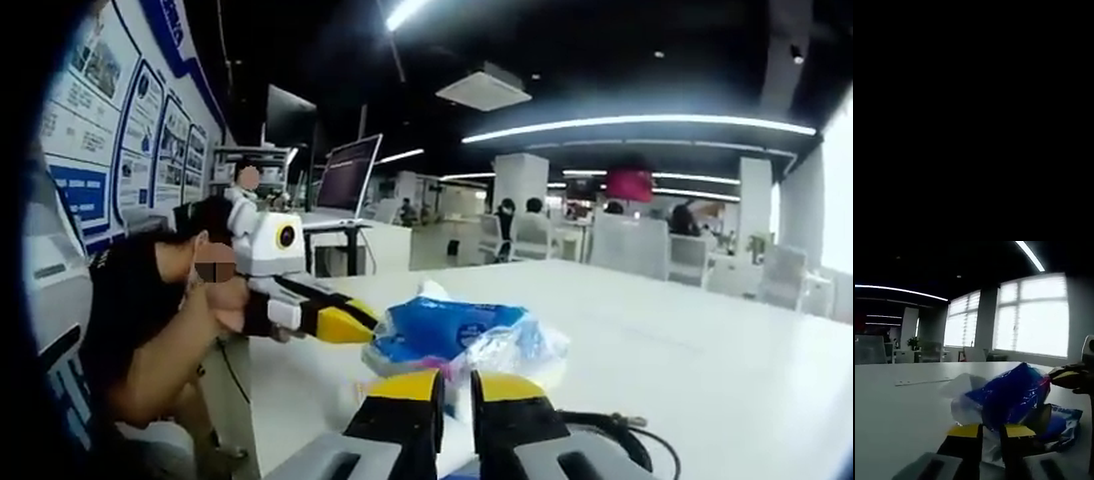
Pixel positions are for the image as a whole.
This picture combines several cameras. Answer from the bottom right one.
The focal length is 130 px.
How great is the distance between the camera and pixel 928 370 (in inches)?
31.72

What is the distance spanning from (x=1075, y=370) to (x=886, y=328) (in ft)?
21.04

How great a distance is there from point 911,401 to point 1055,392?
1.793 feet

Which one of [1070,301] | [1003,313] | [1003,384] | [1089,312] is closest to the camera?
[1003,384]

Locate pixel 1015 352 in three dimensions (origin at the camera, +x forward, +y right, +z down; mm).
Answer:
(2833, 914, -189)

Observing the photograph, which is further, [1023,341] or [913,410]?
[1023,341]

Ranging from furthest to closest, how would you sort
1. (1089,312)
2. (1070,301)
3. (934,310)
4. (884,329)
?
(934,310)
(884,329)
(1070,301)
(1089,312)

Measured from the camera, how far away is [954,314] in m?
4.82

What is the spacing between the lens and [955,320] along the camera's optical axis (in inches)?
185.56

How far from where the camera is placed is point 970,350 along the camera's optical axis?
2.17 m

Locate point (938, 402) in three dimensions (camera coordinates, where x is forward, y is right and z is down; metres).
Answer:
(0.352, -0.104, 0.118)

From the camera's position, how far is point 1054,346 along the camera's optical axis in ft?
6.98

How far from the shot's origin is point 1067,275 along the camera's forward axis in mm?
1730

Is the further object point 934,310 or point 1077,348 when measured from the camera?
point 934,310

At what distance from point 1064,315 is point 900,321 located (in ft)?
20.31

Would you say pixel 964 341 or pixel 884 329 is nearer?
pixel 964 341

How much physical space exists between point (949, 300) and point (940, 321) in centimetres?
101.3

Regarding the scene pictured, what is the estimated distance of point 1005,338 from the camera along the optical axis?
3097mm

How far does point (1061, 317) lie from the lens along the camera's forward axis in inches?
78.03

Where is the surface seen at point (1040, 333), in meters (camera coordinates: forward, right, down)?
(2.364, 1.322, -0.555)

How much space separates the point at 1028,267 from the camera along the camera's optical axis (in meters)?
2.42

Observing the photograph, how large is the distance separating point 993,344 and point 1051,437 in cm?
320.1

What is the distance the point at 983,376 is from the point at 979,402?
1.985 feet
